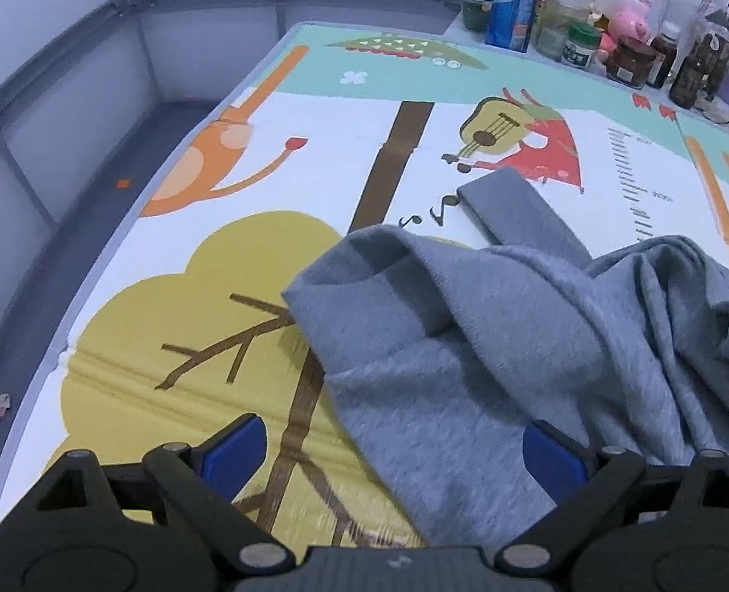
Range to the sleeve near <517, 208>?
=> 13.7 in
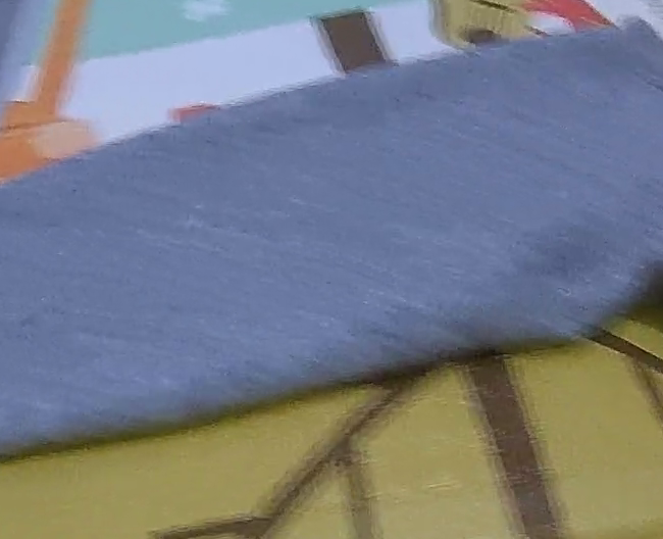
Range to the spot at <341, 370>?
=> 9.8 in
